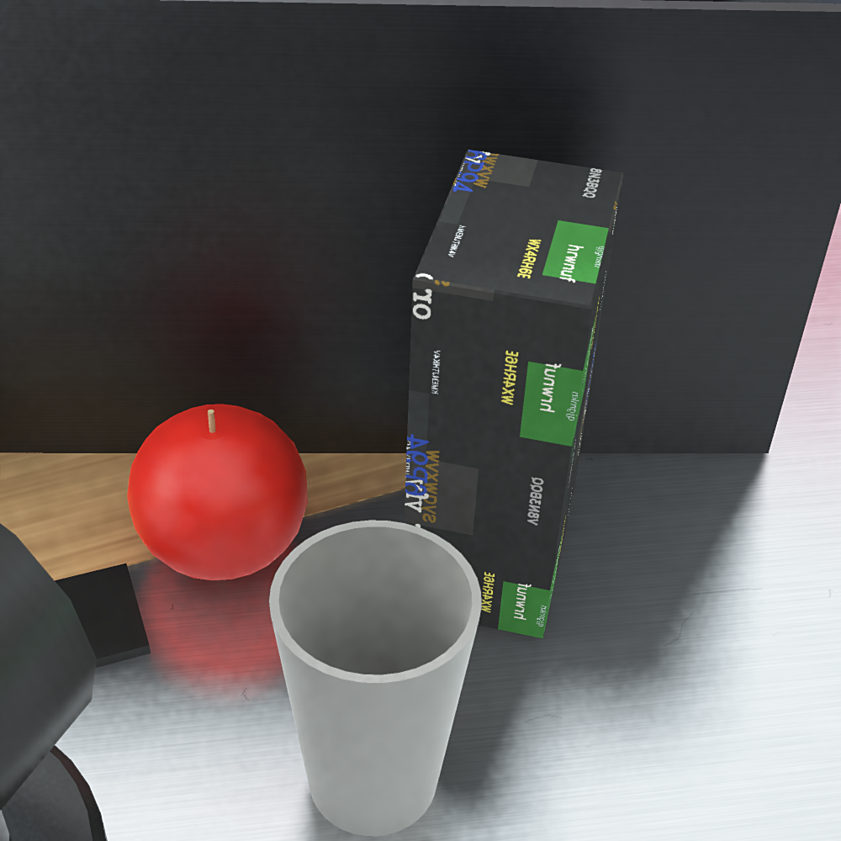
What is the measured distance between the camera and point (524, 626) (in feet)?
1.72

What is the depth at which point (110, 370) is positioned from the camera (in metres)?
0.57

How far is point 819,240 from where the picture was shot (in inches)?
21.12

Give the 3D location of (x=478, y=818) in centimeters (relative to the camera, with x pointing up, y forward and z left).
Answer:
(-14.4, 46.7, -2.1)

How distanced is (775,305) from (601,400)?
88mm

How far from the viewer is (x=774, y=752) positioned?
49.2cm

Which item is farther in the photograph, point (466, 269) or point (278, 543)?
point (278, 543)

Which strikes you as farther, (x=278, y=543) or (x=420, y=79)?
(x=278, y=543)

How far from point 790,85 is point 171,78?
0.764 feet

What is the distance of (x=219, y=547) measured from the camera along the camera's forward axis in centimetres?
50.7

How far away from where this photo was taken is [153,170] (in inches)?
19.84

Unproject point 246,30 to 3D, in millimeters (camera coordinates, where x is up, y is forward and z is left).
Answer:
(141, 467, 63)

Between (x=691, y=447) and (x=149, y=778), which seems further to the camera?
(x=691, y=447)

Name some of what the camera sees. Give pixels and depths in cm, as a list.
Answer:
- cup (374, 627): 46.0 cm

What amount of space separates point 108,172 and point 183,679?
7.91 inches

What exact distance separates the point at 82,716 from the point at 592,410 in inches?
10.23

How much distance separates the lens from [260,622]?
53.1 centimetres

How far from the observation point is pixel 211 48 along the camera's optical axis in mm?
471
